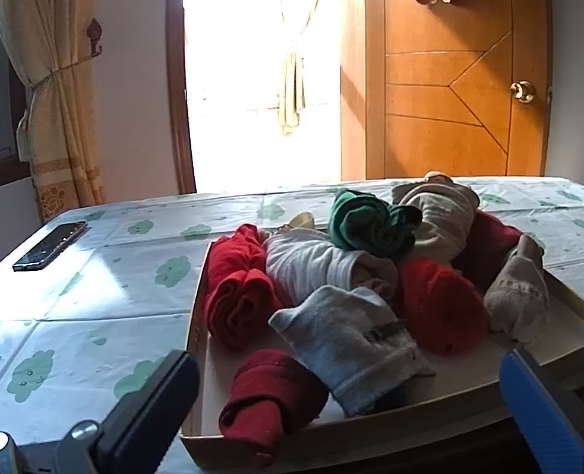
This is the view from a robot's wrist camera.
> Which is closer to where the photo was taken from, pixel 135,266 or pixel 433,348?
pixel 433,348
> Looking at this photo, would you say pixel 386,209 is nearer to the camera than pixel 180,44?
Yes
> Could you figure out which of pixel 457,53 and pixel 407,299 is farther away?
pixel 457,53
> Estimate how far from the lens pixel 401,220 is. (Unit: centimeters) No need to be exact.
28
> Distance between pixel 401,220 and pixel 407,299 please
(Unit: centimeters) No need to be exact.
7
